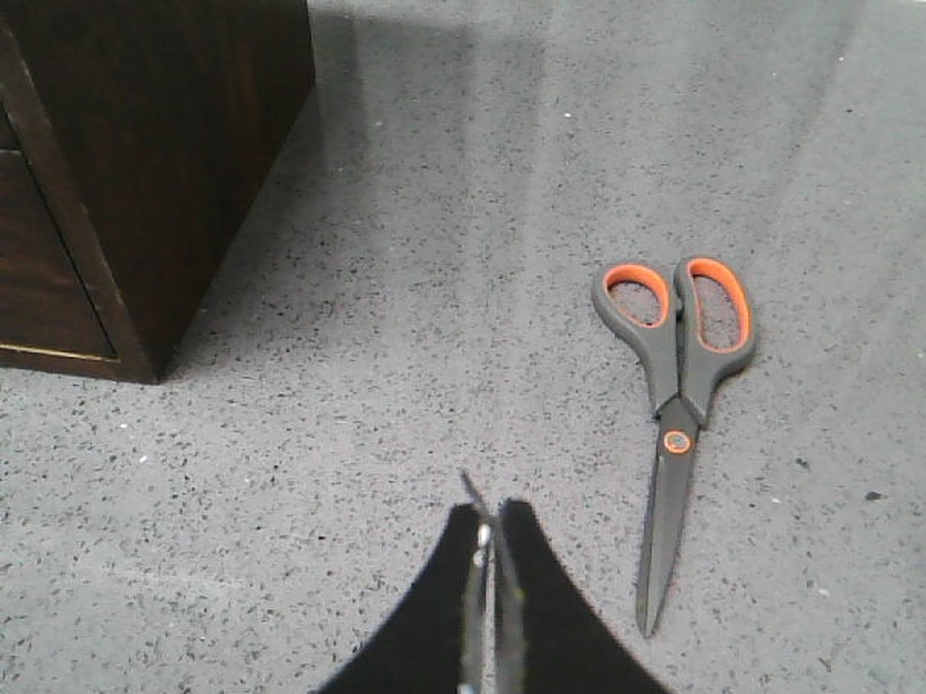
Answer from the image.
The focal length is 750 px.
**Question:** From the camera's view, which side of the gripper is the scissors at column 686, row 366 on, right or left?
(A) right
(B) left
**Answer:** (A) right

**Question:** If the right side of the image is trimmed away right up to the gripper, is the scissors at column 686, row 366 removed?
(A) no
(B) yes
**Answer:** (B) yes

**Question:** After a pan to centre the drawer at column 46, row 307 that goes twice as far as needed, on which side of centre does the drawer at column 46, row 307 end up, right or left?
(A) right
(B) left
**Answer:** (A) right

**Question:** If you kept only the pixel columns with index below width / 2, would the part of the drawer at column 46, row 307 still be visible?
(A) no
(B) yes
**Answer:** (B) yes

